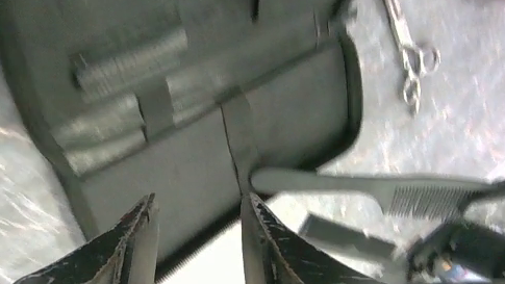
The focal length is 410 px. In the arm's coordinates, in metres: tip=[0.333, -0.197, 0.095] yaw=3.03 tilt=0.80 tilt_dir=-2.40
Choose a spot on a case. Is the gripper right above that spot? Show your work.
Case: at (178, 54)
Going straight down, the gripper lands at: (117, 148)
Gap right in the picture ≈ 0.030 m
Gap up in the picture ≈ 0.048 m
Picture right, in the arm's axes = (cos(yaw), sin(yaw)) = (cos(3.03), sin(3.03)) = (-0.994, 0.111)
Picture up, in the arm's axes = (-sin(yaw), cos(yaw)) = (-0.111, -0.994)
Move = gap right * picture right + gap up * picture up = 0.030 * (-0.994, 0.111) + 0.048 * (-0.111, -0.994) = (-0.035, -0.044) m
Target = tip + move = (0.333, -0.197) + (-0.035, -0.044) = (0.298, -0.241) m
Distance to move = sqrt((-0.035)^2 + (-0.044)^2) = 0.056 m
Lined up (within 0.02 m)? 0.056 >= 0.02, so no
